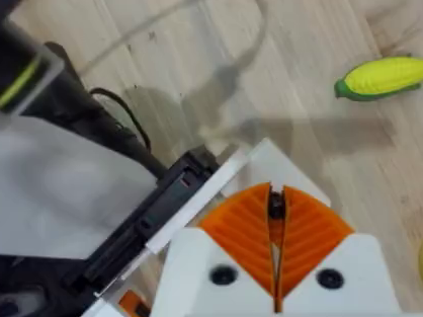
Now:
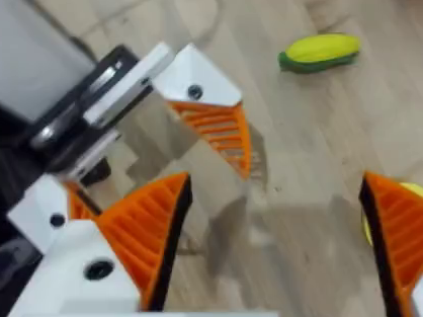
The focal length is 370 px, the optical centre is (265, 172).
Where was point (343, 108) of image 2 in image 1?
[405, 141]
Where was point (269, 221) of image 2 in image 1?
hidden
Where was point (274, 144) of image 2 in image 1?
[327, 181]
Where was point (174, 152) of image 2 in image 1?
hidden
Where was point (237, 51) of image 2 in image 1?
[284, 72]
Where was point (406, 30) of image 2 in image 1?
out of view
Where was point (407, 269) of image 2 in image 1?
on the gripper
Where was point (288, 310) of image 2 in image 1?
out of view
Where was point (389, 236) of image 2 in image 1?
on the gripper
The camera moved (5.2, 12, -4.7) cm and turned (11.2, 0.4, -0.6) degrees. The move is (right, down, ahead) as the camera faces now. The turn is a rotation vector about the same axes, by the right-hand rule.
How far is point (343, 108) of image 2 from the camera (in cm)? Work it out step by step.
Match in image 1: (405, 141)
Lens distortion: small
Corrected for the turn = (405, 141) rotated by (-11.2, -0.4, 0.6) degrees = (402, 215)
Shift in y = 215 − 108 = 107 px
Pixels from centre = 215 − 172 = 43 px
Depth = (focal length × move down − pixels from centre × move ahead) / shift = (370 × 12 − 43 × (-4.7)) / 107 = (4440 − (-202.1)) / 107 = 4642.1 / 107 = 43.4 cm
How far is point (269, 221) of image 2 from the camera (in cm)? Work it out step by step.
Match in image 1: hidden, so can't triangulate
Estimated depth ≈ 42.4 cm
